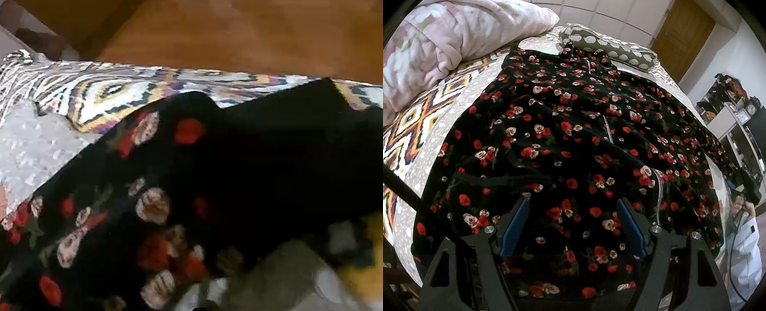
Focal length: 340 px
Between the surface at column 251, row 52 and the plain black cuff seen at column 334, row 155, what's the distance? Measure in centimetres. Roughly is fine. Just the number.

119

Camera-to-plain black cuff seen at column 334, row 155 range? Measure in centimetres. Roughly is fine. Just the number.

11

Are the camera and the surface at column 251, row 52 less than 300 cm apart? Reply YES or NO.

YES.

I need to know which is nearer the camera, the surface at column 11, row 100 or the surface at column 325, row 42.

surface at column 11, row 100

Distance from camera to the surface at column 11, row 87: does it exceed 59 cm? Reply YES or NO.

YES.

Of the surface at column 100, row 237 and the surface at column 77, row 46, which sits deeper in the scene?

surface at column 77, row 46

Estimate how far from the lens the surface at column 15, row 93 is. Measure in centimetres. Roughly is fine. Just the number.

67

